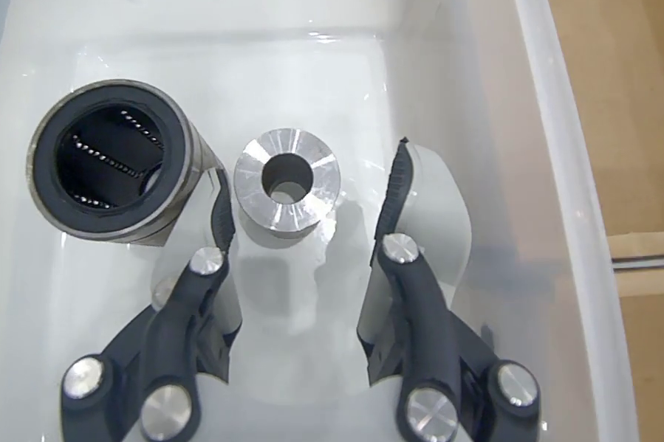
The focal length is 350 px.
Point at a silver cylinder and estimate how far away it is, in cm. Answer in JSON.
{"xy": [117, 159], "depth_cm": 13.6}
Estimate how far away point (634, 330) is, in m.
0.164
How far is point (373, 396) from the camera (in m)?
0.060
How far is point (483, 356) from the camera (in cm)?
7.5
